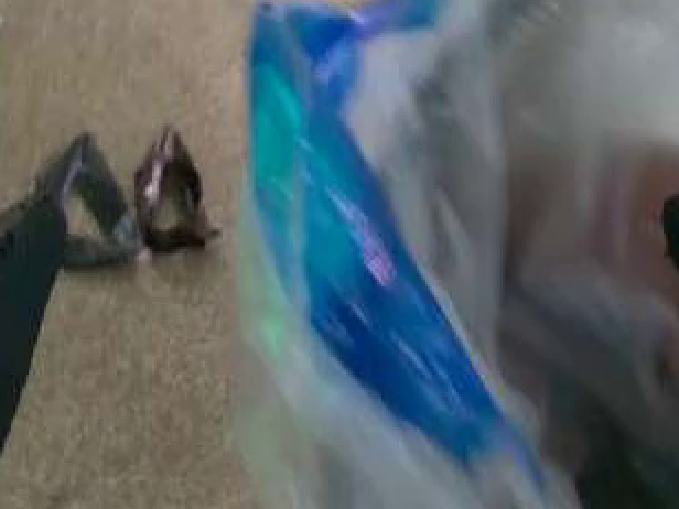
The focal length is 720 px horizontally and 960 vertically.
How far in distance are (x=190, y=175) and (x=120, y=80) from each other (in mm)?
67

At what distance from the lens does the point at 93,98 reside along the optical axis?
448 mm

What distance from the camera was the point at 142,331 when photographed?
1.418 feet

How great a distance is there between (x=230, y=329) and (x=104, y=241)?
9.5 cm

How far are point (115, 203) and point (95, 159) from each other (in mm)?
24

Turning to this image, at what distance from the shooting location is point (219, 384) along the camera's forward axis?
0.46 m

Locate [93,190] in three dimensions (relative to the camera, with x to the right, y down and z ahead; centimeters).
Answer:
(-15.3, -3.0, 43.0)

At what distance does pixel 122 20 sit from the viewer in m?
0.48

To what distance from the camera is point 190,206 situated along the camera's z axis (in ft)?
1.55

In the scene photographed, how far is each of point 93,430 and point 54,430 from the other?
0.91 inches

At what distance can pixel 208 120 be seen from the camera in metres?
0.51

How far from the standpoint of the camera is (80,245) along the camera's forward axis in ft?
1.37

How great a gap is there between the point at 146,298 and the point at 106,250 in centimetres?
3.3

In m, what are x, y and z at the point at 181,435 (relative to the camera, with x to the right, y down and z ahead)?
(-0.097, 0.082, 0.433)

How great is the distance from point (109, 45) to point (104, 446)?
0.20 meters

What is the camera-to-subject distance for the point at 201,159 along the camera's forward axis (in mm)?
494

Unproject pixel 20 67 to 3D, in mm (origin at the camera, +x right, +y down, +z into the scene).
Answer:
(-195, -86, 419)

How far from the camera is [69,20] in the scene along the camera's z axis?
0.45m
